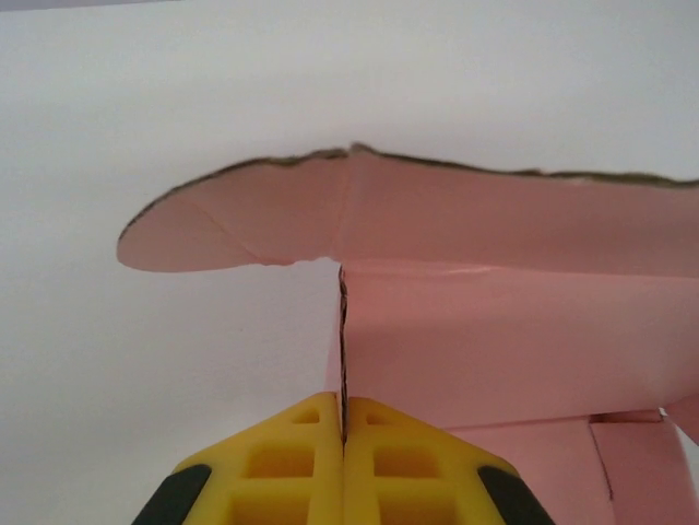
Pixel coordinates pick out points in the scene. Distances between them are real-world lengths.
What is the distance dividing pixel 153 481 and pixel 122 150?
0.626 ft

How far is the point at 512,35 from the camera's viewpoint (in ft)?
1.24

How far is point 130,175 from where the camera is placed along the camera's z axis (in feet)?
0.84

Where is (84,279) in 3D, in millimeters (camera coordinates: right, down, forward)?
(-139, 9, 226)

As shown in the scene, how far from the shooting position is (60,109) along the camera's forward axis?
27.0 cm

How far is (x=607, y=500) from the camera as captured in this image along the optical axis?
18.1 cm

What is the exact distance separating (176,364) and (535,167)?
0.27 metres

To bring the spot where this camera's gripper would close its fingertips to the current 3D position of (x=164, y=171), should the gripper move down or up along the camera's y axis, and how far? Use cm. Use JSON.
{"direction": "up", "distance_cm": 9.1}

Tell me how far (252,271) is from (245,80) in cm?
15.1

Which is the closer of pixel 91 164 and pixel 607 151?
pixel 91 164

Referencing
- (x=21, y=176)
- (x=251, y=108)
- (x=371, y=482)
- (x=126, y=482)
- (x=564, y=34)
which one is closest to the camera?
(x=371, y=482)

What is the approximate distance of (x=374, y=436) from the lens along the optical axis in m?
0.07

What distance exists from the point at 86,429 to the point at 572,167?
1.138 ft

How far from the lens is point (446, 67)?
345 millimetres

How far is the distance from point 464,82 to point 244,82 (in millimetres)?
172

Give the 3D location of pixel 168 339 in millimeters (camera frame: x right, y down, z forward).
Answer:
(-91, 39, 219)

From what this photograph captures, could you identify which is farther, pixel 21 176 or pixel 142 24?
pixel 142 24

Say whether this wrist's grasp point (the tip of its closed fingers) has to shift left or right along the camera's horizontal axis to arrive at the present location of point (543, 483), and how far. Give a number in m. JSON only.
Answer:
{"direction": "right", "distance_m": 0.084}

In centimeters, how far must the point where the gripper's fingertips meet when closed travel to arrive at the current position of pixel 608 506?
15.7

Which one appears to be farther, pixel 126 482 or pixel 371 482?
pixel 126 482

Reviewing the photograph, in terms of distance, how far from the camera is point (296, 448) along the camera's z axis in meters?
0.07

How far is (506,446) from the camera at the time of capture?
188 millimetres

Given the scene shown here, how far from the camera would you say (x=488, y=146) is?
12.37 inches

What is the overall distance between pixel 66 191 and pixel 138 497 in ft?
0.56

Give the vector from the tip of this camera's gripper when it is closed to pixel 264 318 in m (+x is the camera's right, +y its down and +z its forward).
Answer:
(-0.046, -0.004, 0.138)

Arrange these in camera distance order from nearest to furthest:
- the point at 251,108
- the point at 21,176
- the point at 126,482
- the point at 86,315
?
the point at 126,482
the point at 86,315
the point at 21,176
the point at 251,108

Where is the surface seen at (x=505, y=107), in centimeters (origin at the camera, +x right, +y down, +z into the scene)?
(12.5, -12.2, 33.5)
